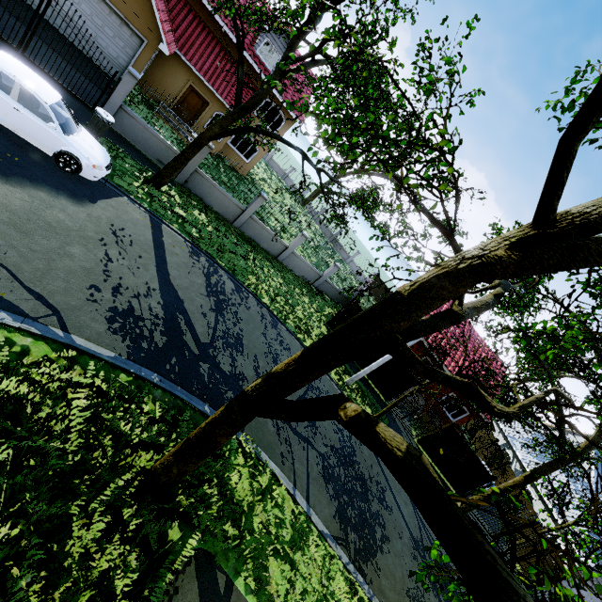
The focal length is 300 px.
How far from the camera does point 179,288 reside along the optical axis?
398 inches

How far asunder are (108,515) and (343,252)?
3850 centimetres

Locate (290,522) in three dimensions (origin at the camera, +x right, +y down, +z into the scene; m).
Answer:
(-0.28, 5.67, 7.71)

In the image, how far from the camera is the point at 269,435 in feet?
30.0

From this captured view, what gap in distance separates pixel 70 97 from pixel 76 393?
12.7 meters

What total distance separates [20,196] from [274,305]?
31.7ft

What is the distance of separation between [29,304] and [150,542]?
5096 mm

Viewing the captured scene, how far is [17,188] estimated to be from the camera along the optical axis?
24.8 ft

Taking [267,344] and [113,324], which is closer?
[113,324]

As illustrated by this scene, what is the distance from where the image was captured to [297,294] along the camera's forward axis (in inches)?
733

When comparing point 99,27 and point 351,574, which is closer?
point 351,574

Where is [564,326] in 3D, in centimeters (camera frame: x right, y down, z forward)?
(447, 44, 510)

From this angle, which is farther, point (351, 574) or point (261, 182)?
point (261, 182)

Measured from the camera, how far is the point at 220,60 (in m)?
19.7

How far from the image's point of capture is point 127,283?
8.46 metres

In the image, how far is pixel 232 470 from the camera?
283 inches

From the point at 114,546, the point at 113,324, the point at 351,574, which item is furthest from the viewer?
the point at 351,574

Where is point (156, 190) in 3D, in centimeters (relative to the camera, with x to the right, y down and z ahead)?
(-600, -460, 1252)

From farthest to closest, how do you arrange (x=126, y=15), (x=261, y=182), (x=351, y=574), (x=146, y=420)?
(x=261, y=182) → (x=126, y=15) → (x=351, y=574) → (x=146, y=420)

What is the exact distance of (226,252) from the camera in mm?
14398

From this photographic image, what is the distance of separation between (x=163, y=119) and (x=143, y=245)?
507 inches

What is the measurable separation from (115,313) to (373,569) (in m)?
10.5

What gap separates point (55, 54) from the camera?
514 inches
